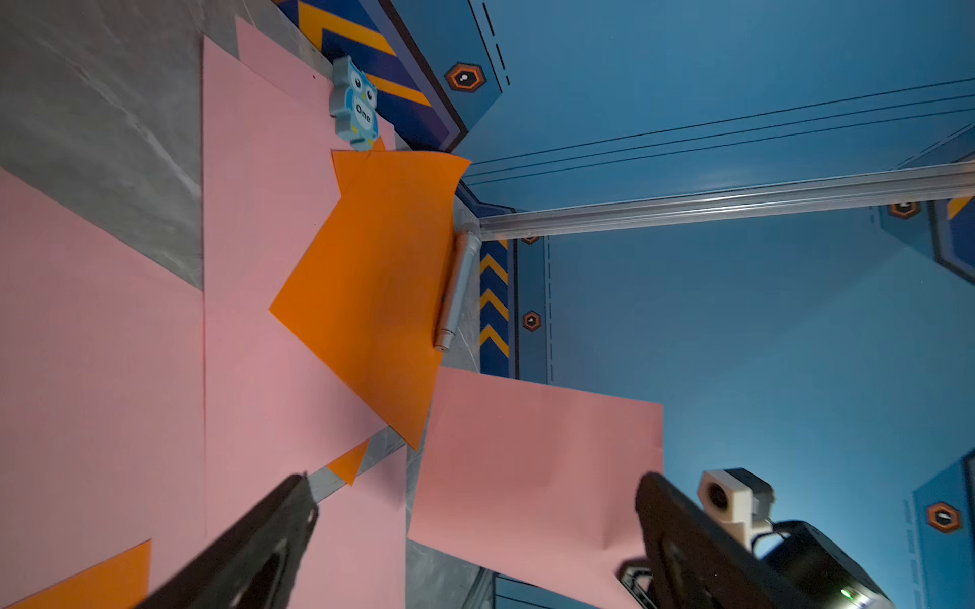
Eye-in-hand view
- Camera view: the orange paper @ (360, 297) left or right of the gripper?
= left
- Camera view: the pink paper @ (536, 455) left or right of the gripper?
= right
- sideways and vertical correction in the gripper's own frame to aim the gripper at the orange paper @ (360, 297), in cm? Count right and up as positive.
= -12.3, -7.4
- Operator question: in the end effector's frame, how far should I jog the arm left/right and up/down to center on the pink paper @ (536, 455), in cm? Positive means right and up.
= 5.2, -16.4
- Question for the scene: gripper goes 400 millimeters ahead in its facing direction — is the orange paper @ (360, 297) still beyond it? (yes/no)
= No
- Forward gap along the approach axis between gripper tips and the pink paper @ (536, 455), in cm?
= 14.9
